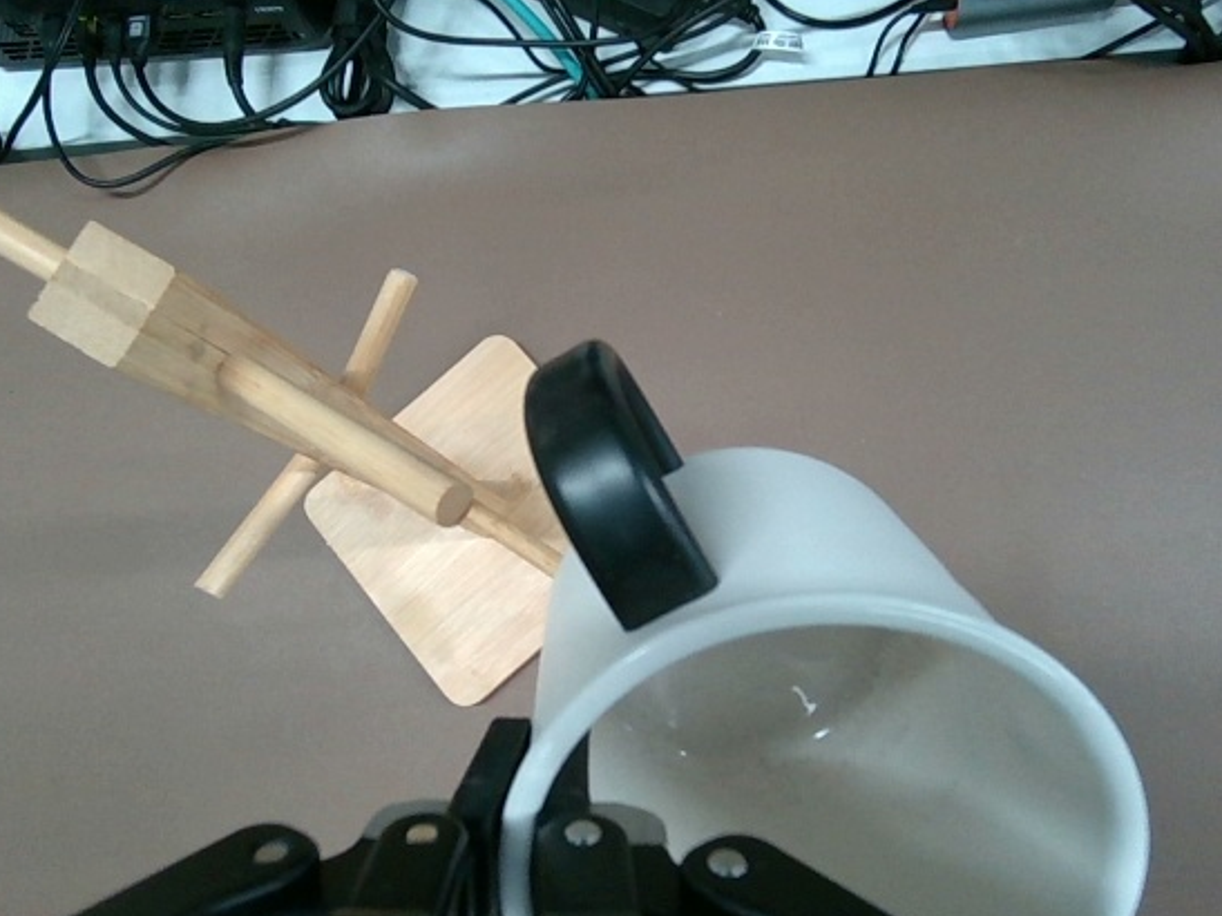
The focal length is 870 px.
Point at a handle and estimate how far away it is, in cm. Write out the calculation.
Location: (602, 445)
Endpoints: (556, 360), (679, 606)
Size in the image = sqrt((679 - 556)^2 + (606 - 360)^2) = 275 px
Actual size ≈ 3.7 cm
Depth = focal length * actual size / size in the image = 870 * 3.7 / 275 = 11.7 cm
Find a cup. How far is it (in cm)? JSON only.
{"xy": [774, 673], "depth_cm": 20.1}
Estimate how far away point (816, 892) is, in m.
0.104
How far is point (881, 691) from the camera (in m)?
0.193
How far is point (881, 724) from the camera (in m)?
0.190
